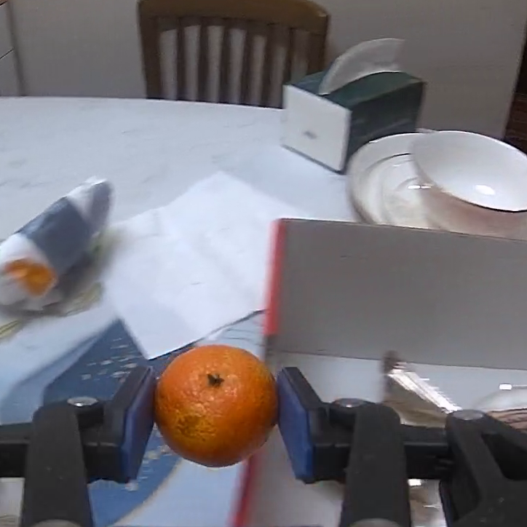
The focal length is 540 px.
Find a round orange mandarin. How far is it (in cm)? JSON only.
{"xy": [216, 415], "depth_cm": 12.5}
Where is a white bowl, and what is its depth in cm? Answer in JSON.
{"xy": [482, 185], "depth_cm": 41.1}
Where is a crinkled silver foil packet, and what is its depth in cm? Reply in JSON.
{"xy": [413, 392], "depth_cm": 29.4}
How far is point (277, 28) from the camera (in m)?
1.17
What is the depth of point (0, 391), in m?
0.33
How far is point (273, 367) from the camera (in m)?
0.35
